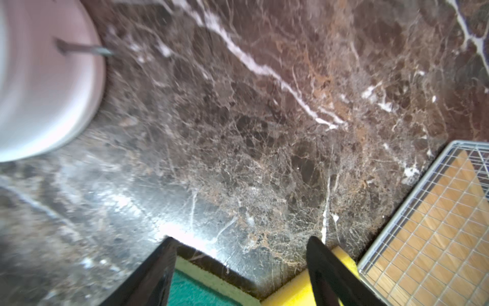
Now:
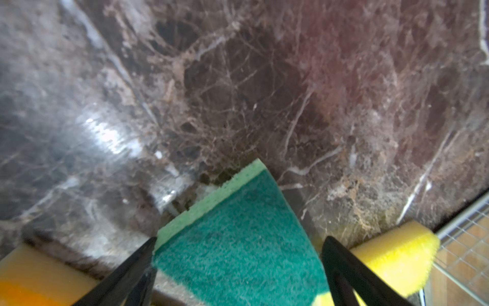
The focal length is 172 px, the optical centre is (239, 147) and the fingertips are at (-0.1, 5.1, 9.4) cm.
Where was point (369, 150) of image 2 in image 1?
[262, 211]
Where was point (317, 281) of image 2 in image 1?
out of view
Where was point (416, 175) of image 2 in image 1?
[317, 213]
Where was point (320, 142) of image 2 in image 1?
[217, 219]
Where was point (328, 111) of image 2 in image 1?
[214, 199]
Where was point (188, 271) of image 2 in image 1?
out of view
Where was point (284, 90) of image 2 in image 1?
[176, 199]
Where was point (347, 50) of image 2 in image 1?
[211, 163]
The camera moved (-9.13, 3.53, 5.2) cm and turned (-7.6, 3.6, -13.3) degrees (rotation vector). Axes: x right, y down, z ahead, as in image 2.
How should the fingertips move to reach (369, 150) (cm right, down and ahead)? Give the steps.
In image 1: (262, 211)
Lens distortion: small
With the camera's turn undone = (262, 211) rotated by (7.6, -3.6, 13.3) degrees = (238, 188)
Parallax in x = 238 - 369 = -131 px
Pixels from centre = 238 - 239 = -1 px
Depth = (focal length × move right - pixels from centre × move ahead) / parallax = (172 × (-9.13) - (-1) × 5.2) / (-131) = (-1570.36 - (-5.2)) / (-131) = -1565.16 / (-131) = 11.9 cm
Right of the camera = (x - centre x) × depth / focal length = (369 - 239) × 11.9 / 172 = 9.0 cm
Down from the camera = (y - centre y) × depth / focal length = (150 - 147) × 11.9 / 172 = 0.2 cm
From the fingertips = (right, down, depth) - fingertips = (9.0, 0.2, 11.9) - (-0.1, 5.1, 9.4) = (9.1, -4.9, 2.5) cm
If I closed now, would that point be between the fingertips? no
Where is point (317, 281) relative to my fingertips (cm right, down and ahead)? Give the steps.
In image 1: out of view, so can't triangulate
Depth by eye ≈ 11.8 cm
Right of the camera ≈ 5.4 cm
Down from the camera ≈ 8.6 cm
From the fingertips = (right, down, depth) - fingertips = (5.4, 8.6, 11.8) - (-0.1, 5.1, 9.4) = (5.5, 3.5, 2.4) cm
If I closed now, would that point be between the fingertips? no
